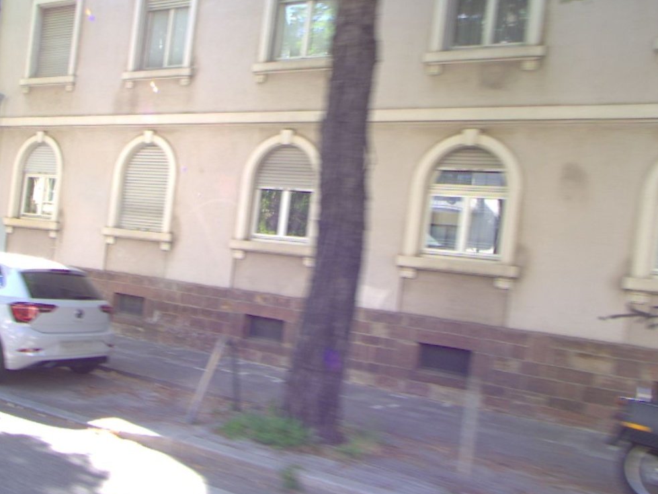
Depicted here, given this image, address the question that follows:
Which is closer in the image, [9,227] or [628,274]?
[628,274]

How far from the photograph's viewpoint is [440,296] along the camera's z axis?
33.1ft

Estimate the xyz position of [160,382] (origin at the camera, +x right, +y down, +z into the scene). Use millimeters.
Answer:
(-2222, 1715, 8452)

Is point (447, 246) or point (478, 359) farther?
point (447, 246)

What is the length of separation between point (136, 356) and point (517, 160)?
6432 mm

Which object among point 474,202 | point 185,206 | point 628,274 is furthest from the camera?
point 185,206

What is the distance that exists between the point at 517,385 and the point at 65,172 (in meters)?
9.69

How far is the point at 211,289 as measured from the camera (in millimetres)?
11672

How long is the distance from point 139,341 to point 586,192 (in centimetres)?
786

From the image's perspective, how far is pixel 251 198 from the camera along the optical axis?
11.6m

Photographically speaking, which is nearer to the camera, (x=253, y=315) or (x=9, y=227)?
(x=253, y=315)

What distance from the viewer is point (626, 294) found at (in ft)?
29.8

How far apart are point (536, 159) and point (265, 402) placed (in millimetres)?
4998

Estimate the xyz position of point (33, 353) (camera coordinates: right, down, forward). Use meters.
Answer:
(-3.33, 1.14, 7.11)

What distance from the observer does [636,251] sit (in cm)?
909

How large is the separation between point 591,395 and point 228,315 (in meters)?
5.73

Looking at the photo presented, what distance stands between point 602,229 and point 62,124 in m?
10.4

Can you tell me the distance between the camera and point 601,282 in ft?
30.3

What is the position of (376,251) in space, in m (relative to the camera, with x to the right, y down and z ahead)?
(0.72, 0.07, 10.53)

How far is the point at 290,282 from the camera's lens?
36.5 ft

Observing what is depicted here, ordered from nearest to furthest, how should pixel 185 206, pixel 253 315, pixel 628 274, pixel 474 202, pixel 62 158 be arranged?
pixel 628 274 → pixel 474 202 → pixel 253 315 → pixel 185 206 → pixel 62 158

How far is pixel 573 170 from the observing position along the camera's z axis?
9.52m

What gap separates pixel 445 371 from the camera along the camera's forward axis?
999 centimetres
